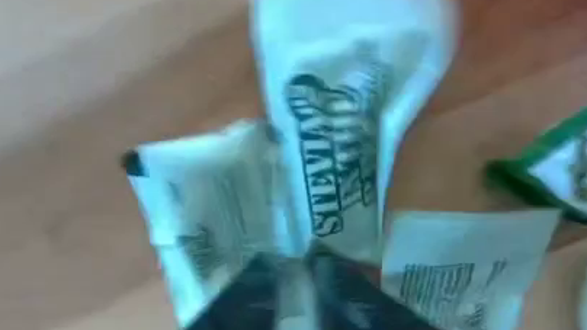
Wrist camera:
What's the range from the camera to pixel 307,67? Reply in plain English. 3.7 inches, roughly.
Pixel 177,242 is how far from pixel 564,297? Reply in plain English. Somewhere around 4.0 inches.
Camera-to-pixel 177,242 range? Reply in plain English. Its depth is about 3.9 inches.
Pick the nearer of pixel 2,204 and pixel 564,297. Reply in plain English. Pixel 2,204 sits closer.
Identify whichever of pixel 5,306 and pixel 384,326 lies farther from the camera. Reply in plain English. Probably pixel 5,306.
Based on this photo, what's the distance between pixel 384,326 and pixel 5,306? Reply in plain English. Roughly 3.6 inches in a straight line.
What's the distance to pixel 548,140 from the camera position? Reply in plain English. 4.0 inches from the camera.
